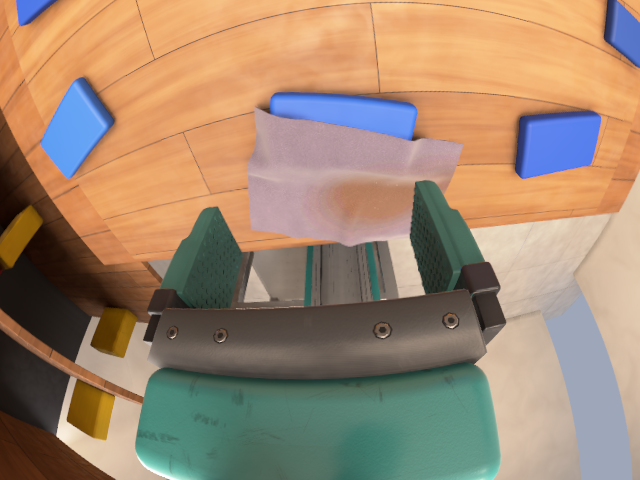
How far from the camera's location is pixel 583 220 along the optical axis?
128.5 centimetres

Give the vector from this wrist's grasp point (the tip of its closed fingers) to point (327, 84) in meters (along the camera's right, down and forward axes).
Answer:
(0.010, -0.169, 0.133)

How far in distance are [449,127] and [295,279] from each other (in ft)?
2.940

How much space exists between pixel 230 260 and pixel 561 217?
2.136 feet

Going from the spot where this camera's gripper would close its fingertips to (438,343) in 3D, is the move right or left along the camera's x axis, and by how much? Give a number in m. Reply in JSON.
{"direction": "right", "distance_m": 0.029}

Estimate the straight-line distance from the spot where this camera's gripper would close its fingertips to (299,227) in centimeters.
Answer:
29.5

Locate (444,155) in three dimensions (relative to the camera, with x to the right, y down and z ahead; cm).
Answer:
(17.2, -11.7, 32.2)

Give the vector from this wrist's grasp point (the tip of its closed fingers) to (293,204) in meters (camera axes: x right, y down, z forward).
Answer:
(-0.039, -0.044, 0.261)

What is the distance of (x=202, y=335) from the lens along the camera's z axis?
0.217ft

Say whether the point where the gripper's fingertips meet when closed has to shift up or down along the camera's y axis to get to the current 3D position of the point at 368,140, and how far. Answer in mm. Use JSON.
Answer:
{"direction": "up", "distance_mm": 107}

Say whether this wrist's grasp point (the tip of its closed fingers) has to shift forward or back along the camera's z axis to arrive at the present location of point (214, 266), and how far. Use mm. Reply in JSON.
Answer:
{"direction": "back", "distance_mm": 17}

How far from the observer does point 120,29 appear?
18.1cm

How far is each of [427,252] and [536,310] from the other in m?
3.474

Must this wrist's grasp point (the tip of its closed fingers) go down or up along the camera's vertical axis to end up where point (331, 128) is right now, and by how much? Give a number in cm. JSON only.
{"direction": "up", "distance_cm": 11.7}

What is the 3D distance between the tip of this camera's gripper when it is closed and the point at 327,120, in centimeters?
18.8

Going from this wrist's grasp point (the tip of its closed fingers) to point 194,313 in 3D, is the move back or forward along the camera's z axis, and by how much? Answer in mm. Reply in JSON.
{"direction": "back", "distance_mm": 59}

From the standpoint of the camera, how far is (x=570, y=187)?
33.4 centimetres

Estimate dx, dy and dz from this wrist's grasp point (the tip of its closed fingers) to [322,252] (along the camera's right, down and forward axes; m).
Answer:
(0.009, 0.050, 0.730)

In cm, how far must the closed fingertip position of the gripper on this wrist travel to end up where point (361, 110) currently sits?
19.3

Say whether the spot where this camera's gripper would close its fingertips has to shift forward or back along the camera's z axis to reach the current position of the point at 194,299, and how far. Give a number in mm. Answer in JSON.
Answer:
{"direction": "back", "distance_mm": 37}
